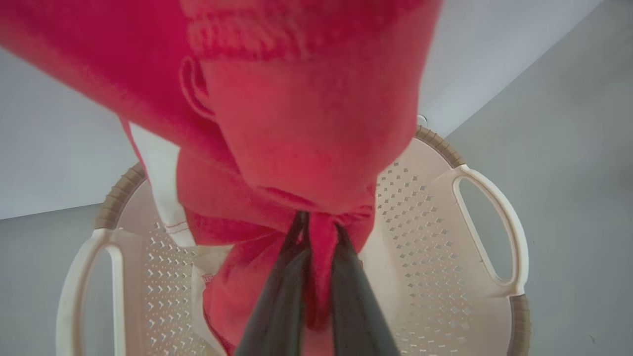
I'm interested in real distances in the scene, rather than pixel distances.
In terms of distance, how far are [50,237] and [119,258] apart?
19.4 centimetres

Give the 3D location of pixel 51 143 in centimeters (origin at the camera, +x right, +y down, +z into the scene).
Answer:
(-17.1, -1.9, 14.9)

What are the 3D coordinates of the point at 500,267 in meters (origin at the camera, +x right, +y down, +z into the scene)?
(0.277, 0.141, 0.352)

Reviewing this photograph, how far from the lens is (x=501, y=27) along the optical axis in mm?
158

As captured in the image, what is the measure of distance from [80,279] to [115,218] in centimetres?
4.5

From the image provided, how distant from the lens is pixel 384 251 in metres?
0.30

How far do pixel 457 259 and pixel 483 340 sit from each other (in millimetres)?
62

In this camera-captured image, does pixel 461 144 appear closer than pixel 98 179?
No

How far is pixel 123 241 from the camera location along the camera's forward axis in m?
0.18

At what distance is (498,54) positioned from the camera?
0.603 feet

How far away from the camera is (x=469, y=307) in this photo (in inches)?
7.82

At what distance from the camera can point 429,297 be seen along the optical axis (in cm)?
23.6

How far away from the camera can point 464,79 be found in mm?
205

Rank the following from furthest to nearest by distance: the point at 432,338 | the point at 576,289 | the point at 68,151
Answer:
the point at 576,289
the point at 432,338
the point at 68,151

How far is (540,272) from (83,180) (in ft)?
1.97

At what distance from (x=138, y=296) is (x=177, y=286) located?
0.05 m

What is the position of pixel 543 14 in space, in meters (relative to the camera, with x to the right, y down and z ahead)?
(0.156, -0.109, 0.155)

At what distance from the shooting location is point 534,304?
0.35 meters

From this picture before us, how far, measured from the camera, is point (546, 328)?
0.33 metres

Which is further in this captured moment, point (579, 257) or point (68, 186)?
point (579, 257)

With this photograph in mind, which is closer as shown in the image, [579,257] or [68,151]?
[68,151]

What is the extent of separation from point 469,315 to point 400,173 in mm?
135

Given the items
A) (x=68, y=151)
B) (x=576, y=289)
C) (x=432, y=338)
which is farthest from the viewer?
(x=576, y=289)
